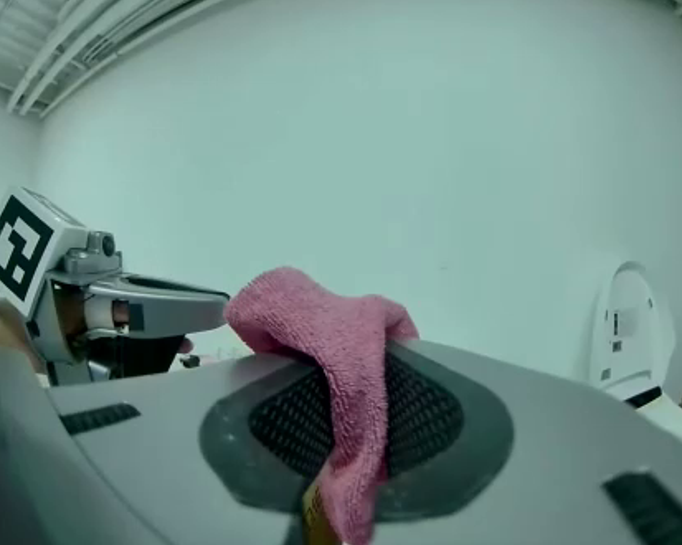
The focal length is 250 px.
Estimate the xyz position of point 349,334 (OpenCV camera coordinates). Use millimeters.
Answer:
(3, 23, 92)

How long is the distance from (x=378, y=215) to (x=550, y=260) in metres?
0.671

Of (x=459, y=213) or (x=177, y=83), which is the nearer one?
(x=459, y=213)

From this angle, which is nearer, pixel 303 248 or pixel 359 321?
pixel 359 321

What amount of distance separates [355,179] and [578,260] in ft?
3.024

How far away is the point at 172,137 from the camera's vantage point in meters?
1.064

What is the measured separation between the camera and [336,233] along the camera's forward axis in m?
0.921

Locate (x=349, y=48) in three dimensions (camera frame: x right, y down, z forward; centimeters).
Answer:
(1.9, -93.9, 78.8)

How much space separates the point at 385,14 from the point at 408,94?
1.518ft

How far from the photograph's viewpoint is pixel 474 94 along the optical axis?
0.711m

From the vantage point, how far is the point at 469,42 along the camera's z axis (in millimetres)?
664

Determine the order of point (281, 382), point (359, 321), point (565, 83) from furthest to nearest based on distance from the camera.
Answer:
1. point (565, 83)
2. point (359, 321)
3. point (281, 382)

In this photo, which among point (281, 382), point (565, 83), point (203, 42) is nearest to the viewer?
point (281, 382)

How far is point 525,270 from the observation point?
0.777 metres

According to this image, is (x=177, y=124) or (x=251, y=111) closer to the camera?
(x=251, y=111)

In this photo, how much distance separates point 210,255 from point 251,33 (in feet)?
3.742

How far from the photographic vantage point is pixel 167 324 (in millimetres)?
166

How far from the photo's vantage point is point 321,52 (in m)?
0.818

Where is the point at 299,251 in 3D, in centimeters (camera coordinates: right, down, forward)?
(-16.1, -7.7, 96.7)

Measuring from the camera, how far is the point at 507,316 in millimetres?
817

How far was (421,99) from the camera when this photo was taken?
0.764 meters

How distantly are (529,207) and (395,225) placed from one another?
50.6cm

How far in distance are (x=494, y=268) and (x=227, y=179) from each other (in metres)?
1.151
